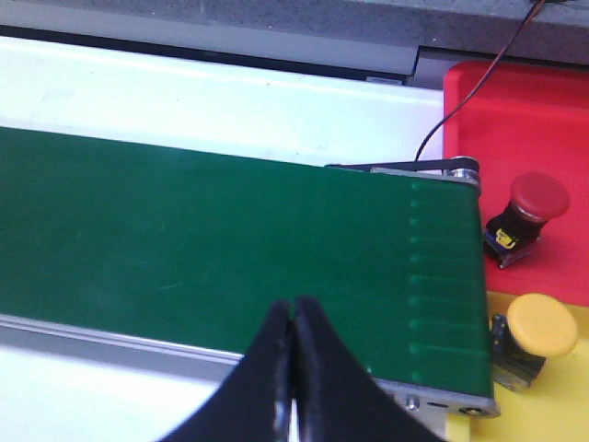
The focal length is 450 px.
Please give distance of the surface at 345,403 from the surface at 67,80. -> Straight line: 53.2 centimeters.
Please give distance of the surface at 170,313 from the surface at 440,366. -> Straight line: 15.9 centimeters.
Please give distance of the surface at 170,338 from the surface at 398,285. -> Straight line: 14.1 centimeters.
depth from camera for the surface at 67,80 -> It's about 50.3 centimeters away.
